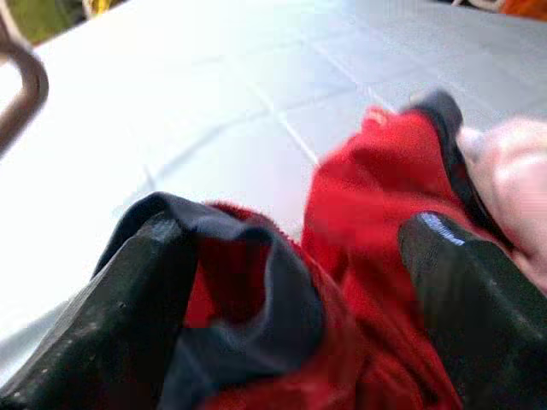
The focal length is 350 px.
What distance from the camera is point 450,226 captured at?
85mm

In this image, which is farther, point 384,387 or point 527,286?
point 384,387

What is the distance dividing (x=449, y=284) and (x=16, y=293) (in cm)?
17.9

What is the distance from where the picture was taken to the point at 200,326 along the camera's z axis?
0.310 ft

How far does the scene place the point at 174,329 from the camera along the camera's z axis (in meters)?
0.078

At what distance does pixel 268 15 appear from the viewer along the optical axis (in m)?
0.437

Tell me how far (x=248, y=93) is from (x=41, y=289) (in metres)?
0.217

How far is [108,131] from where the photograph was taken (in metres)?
0.246

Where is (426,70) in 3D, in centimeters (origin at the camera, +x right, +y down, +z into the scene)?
(17.7, -15.1, 40.0)

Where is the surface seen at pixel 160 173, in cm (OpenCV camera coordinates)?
(-7.3, -1.8, 22.5)

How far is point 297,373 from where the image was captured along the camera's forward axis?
10.1cm

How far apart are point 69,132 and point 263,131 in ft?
0.450

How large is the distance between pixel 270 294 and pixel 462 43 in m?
0.533

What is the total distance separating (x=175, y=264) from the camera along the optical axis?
0.078 metres

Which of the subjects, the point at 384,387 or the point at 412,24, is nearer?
the point at 384,387

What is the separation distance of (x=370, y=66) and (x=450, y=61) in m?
0.123

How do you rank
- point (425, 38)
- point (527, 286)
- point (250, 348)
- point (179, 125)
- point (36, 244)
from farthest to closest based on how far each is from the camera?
1. point (425, 38)
2. point (179, 125)
3. point (36, 244)
4. point (250, 348)
5. point (527, 286)

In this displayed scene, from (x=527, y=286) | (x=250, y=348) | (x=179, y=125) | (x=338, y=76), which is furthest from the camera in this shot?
(x=338, y=76)

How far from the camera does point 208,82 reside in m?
0.311

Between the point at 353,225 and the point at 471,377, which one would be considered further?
the point at 353,225

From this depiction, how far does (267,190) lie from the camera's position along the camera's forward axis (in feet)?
0.749

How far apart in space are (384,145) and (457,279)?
7.7 centimetres

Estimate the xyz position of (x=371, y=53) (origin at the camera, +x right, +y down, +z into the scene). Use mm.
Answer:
(115, -174, 408)
